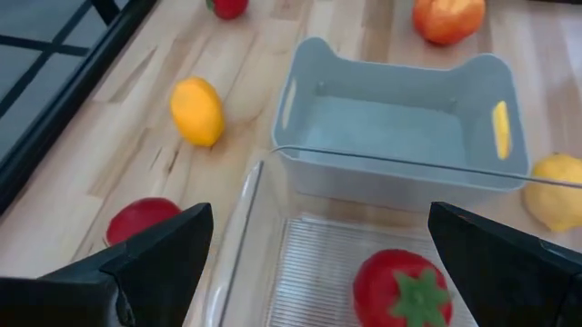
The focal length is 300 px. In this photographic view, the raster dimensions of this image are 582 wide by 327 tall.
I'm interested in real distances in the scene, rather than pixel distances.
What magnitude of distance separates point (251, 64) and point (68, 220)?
0.270 m

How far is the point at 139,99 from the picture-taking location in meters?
0.362

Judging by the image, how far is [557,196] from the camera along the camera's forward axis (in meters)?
0.247

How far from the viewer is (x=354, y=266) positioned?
261 millimetres

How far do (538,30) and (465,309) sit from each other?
39.0 centimetres

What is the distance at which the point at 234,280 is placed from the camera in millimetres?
166

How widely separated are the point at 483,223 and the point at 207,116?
0.850ft

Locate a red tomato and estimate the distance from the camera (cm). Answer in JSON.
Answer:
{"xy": [404, 290], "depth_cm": 19.3}

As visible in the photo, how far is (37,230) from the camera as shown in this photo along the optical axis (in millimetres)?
288

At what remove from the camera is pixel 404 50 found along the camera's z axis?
1.262 ft

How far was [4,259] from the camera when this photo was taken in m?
0.276

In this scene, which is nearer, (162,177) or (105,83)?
(162,177)

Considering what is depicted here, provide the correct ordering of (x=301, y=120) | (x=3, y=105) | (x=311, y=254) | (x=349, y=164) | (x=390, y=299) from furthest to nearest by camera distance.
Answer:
(x=3, y=105) → (x=301, y=120) → (x=349, y=164) → (x=311, y=254) → (x=390, y=299)

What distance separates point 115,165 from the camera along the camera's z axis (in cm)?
31.8

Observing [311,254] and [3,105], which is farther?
[3,105]

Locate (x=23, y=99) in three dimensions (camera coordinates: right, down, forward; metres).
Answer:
(-1.419, -0.352, 1.527)

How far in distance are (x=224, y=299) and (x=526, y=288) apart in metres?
0.139

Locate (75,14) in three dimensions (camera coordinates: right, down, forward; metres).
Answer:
(-1.386, -0.971, 1.851)
